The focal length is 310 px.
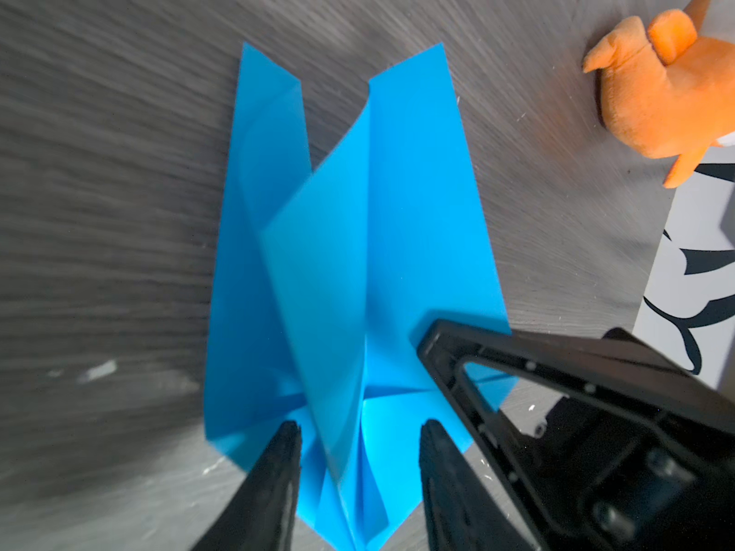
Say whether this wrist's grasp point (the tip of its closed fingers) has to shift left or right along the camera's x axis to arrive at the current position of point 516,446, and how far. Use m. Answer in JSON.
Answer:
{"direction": "right", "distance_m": 0.055}

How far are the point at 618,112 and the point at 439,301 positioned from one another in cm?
22.7

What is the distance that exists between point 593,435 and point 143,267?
0.141m

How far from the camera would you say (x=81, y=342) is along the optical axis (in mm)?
73

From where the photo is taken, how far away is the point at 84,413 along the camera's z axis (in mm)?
76

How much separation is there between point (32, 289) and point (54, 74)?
0.043m

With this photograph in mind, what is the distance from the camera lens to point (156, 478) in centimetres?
9.2

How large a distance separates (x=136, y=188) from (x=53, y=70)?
2.5 cm

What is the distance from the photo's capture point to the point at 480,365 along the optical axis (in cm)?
10.9

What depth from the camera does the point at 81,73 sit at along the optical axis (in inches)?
2.42

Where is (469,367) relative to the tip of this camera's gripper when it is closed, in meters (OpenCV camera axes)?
(0.039, -0.018, 0.013)

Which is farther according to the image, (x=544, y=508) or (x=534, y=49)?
(x=534, y=49)

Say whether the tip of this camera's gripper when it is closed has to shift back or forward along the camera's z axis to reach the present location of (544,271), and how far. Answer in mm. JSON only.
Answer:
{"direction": "forward", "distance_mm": 147}

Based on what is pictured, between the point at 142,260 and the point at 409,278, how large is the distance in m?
0.076

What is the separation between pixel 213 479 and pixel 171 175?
9.2 cm

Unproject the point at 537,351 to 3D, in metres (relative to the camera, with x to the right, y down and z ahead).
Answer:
(0.052, 0.022, 0.097)

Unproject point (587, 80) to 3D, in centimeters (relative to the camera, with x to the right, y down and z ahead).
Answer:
(15.4, -12.9, 21.7)

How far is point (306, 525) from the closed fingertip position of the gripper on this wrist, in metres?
0.073

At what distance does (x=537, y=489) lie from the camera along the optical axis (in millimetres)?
100

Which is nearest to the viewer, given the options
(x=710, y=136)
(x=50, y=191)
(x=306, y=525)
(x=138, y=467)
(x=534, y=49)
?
(x=50, y=191)

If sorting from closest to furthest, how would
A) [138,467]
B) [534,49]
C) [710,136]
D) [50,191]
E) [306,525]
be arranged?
1. [50,191]
2. [138,467]
3. [306,525]
4. [534,49]
5. [710,136]

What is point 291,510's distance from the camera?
86 mm

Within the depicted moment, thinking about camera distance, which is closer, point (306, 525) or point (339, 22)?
point (339, 22)

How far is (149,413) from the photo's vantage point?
0.283ft

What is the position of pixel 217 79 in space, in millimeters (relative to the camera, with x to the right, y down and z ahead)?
(-39, -48, 77)

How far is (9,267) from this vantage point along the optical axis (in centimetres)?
6.2

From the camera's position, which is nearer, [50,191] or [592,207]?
[50,191]
